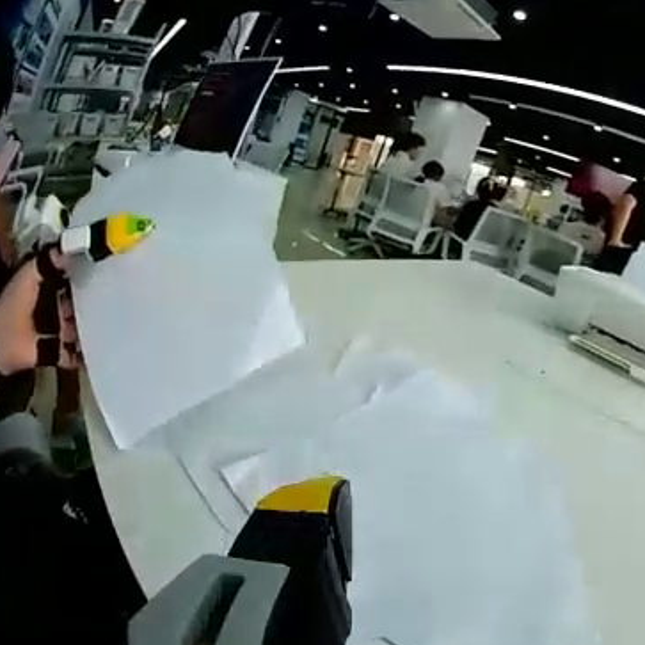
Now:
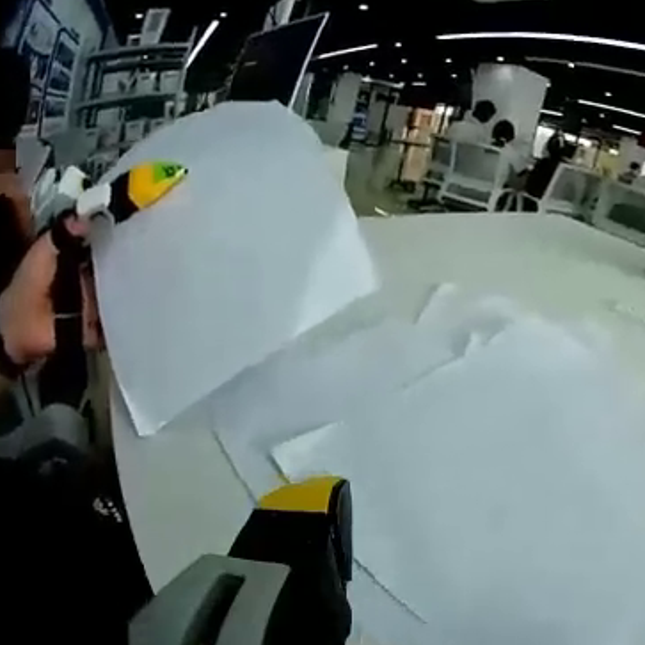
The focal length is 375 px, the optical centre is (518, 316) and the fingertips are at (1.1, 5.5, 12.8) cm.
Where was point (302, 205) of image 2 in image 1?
[246, 268]
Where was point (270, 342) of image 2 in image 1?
[217, 383]
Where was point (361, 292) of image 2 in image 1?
[290, 346]
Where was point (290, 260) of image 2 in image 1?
[236, 321]
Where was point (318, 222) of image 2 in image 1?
[258, 286]
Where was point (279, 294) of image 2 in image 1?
[228, 347]
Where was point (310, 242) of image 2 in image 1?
[250, 303]
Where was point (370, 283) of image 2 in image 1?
[297, 338]
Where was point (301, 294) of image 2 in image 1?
[241, 346]
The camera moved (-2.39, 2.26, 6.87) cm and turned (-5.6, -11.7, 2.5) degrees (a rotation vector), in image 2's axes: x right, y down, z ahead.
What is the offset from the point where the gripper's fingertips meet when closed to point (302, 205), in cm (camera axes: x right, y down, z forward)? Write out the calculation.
Same point in image 1: (246, 268)
Lens distortion: too large to triangulate
Estimated depth ≈ 20.1 cm
Right of the camera ≈ -13.6 cm
Down from the camera ≈ -7.0 cm
From the fingertips = (right, down, depth) − fingertips = (-13.6, -7.0, 20.1) − (1.1, 5.5, 12.8) = (-14.7, -12.5, 7.3) cm
Is that point where the fingertips would close? no
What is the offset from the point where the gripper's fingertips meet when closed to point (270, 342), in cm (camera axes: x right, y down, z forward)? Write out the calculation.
Same point in image 1: (217, 383)
Lens distortion: too large to triangulate
Estimated depth ≈ 18.7 cm
Right of the camera ≈ -14.7 cm
Down from the camera ≈ 1.5 cm
From the fingertips = (right, down, depth) − fingertips = (-14.7, 1.5, 18.7) − (1.1, 5.5, 12.8) = (-15.8, -4.0, 5.9) cm
Is that point where the fingertips would close? no
